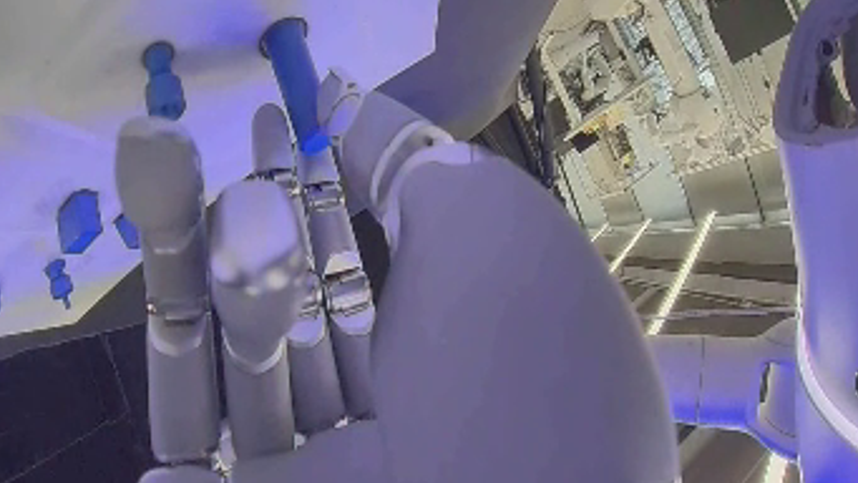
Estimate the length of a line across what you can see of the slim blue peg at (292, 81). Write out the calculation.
Physical span ≈ 4.8 cm
Opposite edges: (279, 22), (309, 154)
Span in pixels = sqrt((309 - 279)^2 + (154 - 22)^2) = 135 px
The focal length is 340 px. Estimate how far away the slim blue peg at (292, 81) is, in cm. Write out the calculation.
Distance = focal length * physical span / span in pixels = 340 * 4.8 / 135 = 12.1 cm
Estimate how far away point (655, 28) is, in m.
2.223
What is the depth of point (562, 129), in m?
2.806
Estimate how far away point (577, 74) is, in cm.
292.4
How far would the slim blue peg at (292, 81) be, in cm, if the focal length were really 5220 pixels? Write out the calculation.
Distance = focal length * physical span / span in pixels = 5220 * 4.8 / 135 = 185.6 cm
